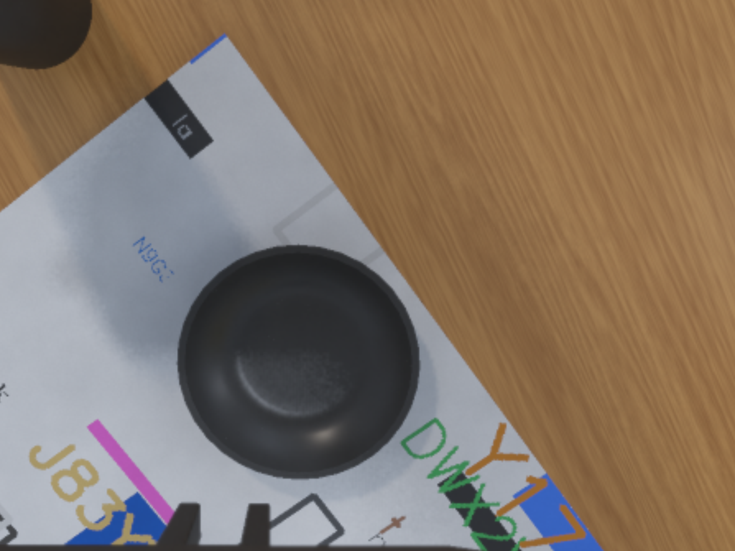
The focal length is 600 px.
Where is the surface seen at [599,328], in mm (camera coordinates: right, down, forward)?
(94, 21, 254)

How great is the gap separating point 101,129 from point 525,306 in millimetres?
184

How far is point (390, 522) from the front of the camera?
0.26 metres

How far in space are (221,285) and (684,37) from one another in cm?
20.0

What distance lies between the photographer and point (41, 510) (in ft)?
0.83

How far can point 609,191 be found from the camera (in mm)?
246

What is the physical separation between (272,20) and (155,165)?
72 mm

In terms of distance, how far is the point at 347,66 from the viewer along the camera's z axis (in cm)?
23.2

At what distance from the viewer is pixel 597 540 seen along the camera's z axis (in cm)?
27.0

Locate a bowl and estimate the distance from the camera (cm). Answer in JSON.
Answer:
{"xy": [298, 362], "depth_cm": 24.4}

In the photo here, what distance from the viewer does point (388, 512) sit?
26.1 cm

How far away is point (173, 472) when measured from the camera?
25.4 cm

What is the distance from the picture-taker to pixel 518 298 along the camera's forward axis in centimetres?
25.1

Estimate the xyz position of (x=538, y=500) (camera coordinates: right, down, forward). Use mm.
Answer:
(72, 95, 263)
